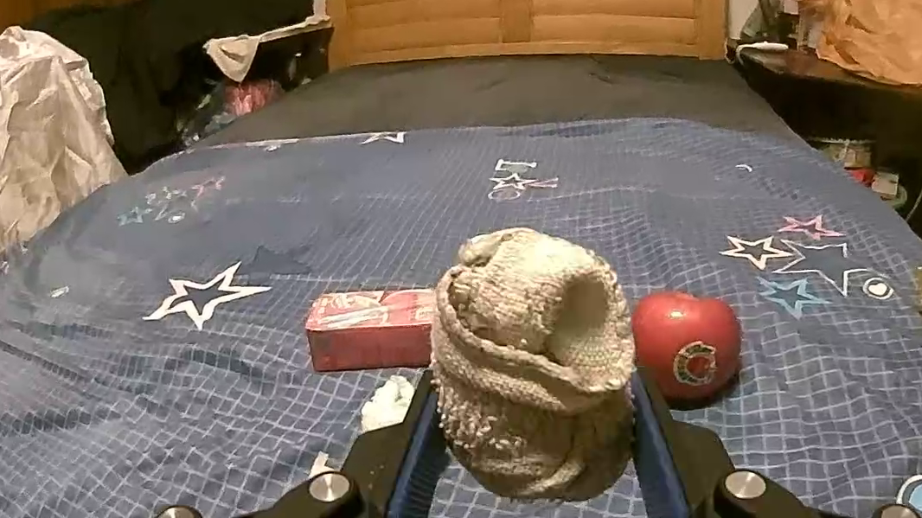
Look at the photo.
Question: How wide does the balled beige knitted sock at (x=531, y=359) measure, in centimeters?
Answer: 4.2 cm

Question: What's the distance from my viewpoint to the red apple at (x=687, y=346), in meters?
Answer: 0.321 m

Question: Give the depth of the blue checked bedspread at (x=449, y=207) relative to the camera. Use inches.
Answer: 26.0 in

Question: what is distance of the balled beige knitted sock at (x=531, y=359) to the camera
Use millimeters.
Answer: 98 mm

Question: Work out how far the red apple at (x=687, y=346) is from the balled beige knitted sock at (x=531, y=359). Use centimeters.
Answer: 24.4 cm

